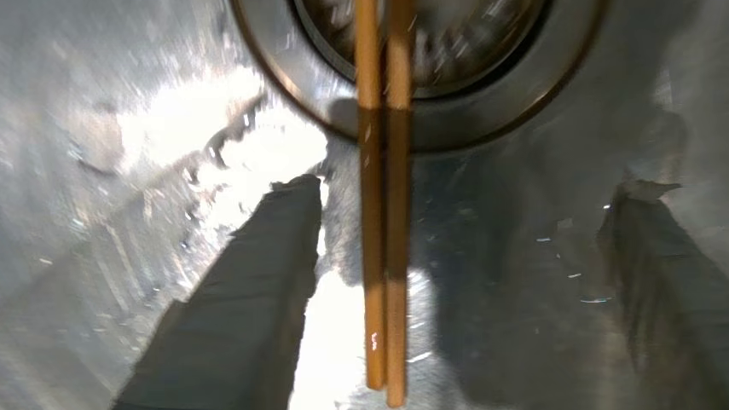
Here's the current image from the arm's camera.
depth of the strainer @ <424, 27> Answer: 7.0 in
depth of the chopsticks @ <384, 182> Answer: 7.1 in
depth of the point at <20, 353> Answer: 8.4 in
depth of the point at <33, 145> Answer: 7.6 in
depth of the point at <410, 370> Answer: 8.1 in
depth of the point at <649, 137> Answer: 7.2 in
